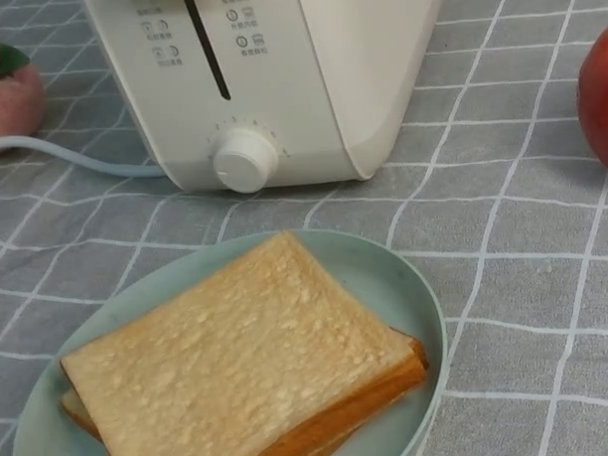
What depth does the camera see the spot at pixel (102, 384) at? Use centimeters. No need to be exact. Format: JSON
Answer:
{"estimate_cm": 38}
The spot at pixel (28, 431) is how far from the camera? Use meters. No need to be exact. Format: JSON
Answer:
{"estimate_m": 0.39}
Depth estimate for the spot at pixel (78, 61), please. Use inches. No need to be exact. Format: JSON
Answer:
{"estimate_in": 29}
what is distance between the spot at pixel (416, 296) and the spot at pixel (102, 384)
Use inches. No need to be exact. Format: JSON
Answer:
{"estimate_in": 5}
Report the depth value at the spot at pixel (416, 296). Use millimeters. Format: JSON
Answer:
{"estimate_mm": 388}
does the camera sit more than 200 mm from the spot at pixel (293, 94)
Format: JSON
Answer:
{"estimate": true}
